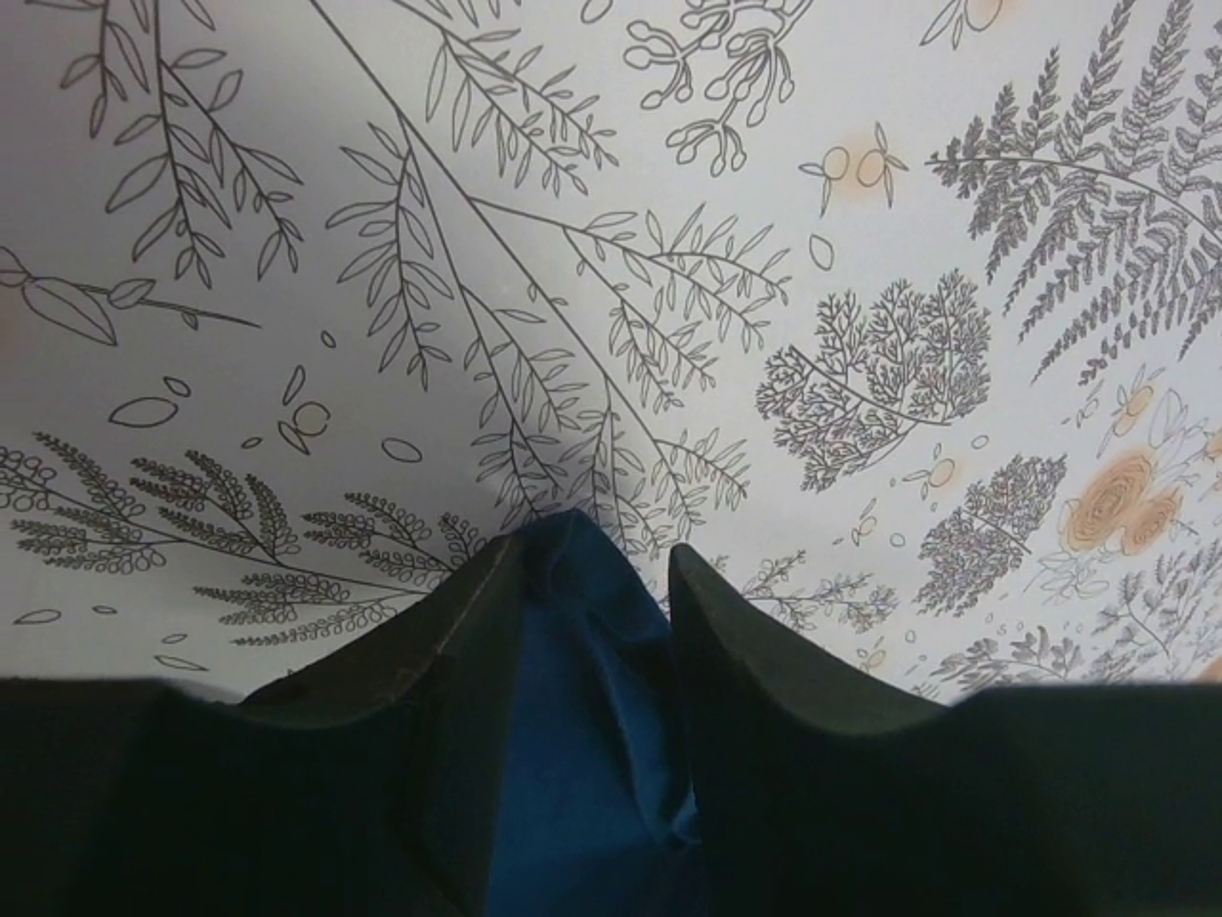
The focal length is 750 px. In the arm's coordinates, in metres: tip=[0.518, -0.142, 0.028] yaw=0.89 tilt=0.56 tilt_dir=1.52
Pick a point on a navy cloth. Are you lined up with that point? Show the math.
Navy cloth: at (596, 835)
Going straight down, the gripper lands at: (572, 535)
Gap right in the image ≈ 0.003 m
Gap up in the image ≈ -0.103 m
Image right, in the arm's axes = (cos(yaw), sin(yaw)) = (cos(0.89), sin(0.89)) = (0.629, 0.777)
Image up, in the arm's axes = (-sin(yaw), cos(yaw)) = (-0.777, 0.629)
Move = gap right × image right + gap up × image up = 0.003 × (0.629, 0.777) + (-0.103) × (-0.777, 0.629) = (0.082, -0.062) m
Goal = tip + move = (0.518, -0.142) + (0.082, -0.062) = (0.600, -0.204) m
Distance to move = √(0.082² + (-0.062)²) = 0.103 m
Lined up (within 0.02 m)? 0.103 ≥ 0.02, so no
